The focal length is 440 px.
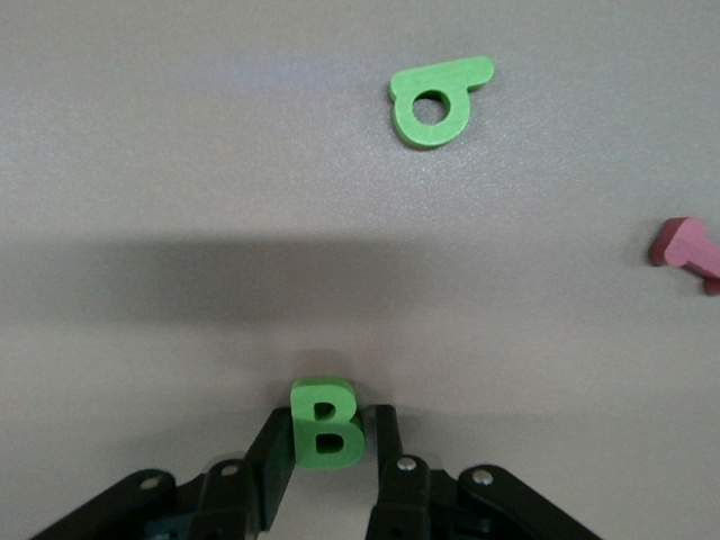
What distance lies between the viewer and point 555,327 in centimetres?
15.2

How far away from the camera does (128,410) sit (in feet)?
0.50

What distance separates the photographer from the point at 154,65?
137 millimetres

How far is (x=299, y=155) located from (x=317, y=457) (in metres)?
0.10

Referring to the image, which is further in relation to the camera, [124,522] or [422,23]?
[422,23]

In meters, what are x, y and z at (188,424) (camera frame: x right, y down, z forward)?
(-0.062, 0.054, 0.154)

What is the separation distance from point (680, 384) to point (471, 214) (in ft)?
0.33

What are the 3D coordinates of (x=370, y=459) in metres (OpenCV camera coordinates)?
(0.003, 0.068, 0.157)

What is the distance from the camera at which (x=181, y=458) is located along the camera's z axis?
155 mm

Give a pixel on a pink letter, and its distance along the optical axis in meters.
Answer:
(687, 244), 0.143 meters

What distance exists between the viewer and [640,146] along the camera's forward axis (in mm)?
145

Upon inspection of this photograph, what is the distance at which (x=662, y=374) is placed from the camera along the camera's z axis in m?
0.16

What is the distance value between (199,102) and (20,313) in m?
0.09

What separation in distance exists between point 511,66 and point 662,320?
4.04 inches

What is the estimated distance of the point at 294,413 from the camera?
14.4 centimetres

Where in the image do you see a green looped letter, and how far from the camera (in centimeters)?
(434, 102), 14.1 centimeters

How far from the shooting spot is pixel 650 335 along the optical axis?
154 millimetres

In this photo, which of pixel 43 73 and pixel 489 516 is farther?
pixel 43 73

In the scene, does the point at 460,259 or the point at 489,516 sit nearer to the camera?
the point at 489,516
